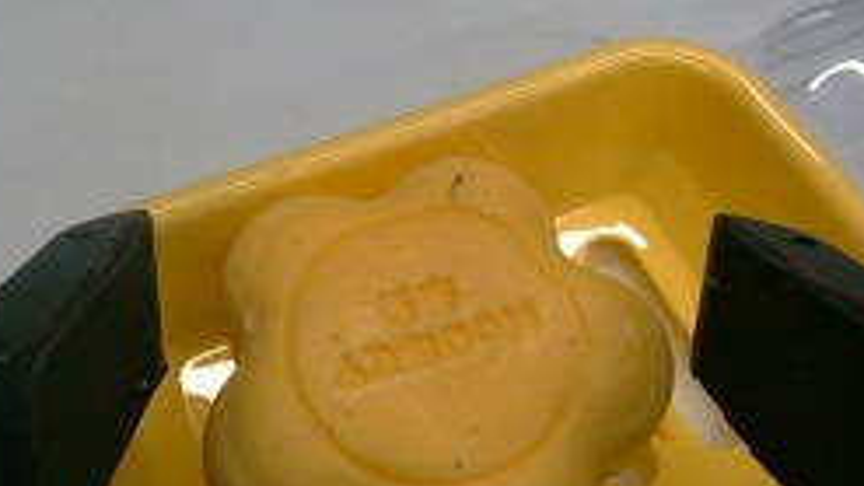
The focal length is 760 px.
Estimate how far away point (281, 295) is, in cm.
10.1
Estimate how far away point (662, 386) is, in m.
0.099
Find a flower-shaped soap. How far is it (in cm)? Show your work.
Pixel: (449, 389)
Endpoints: (236, 314), (648, 451)
Apparent size = √((648 - 236)² + (451 - 314)²) = 434 px
Real size ≈ 5.8 cm
Distance = focal length × real size / apparent size = 760 × 5.8 / 434 = 10.2 cm
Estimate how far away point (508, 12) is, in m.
0.189
